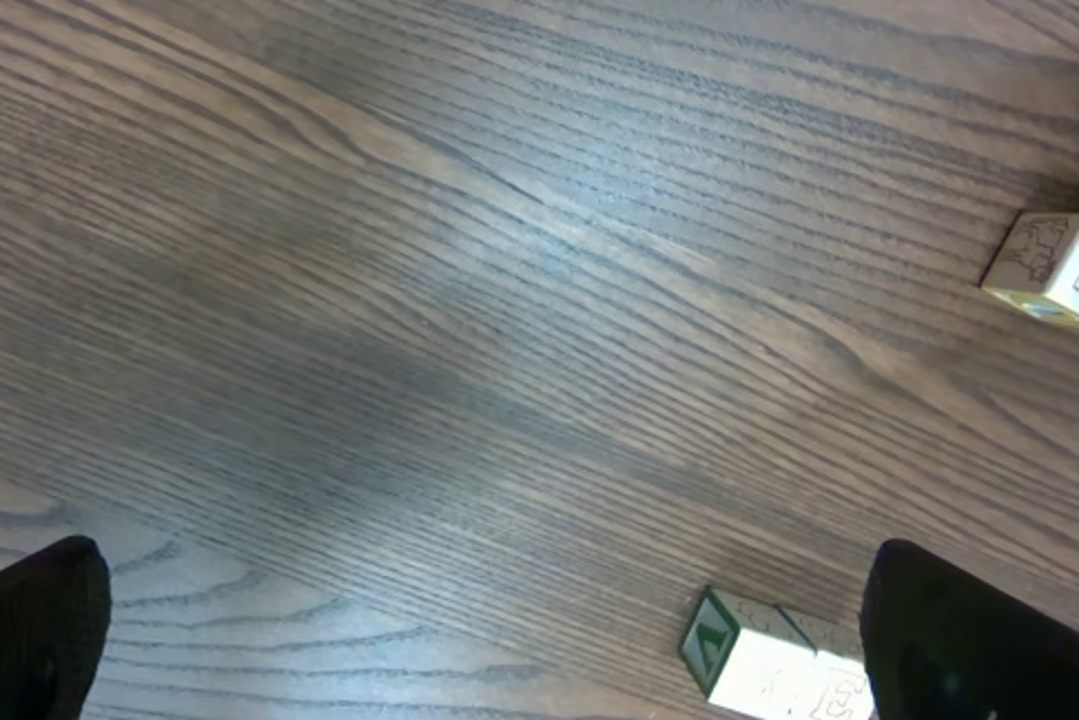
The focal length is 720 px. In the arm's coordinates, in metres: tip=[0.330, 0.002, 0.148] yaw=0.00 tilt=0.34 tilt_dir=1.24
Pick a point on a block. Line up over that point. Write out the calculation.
Block: pixel (1071, 266)
Where the gripper would land: (419, 360)
Error right in the picture ≈ 0.214 m
Error up in the picture ≈ 0.036 m
Picture right, in the arm's axes = (cos(yaw), sin(yaw)) = (cos(0.00), sin(0.00)) = (1.000, 0.000)
Picture up, in the arm's axes = (-sin(yaw), cos(yaw)) = (0.000, 1.000)
Move = error right × picture right + error up × picture up = 0.214 × (1.000, 0.000) + 0.036 × (0.000, 1.000) = (0.214, 0.036) m
Target = tip + move = (0.330, 0.002) + (0.214, 0.036) = (0.544, 0.038) m
Distance to move = √(0.214² + 0.036²) = 0.217 m
Already lined up (within 0.02 m)? 0.217 ≥ 0.02, so no
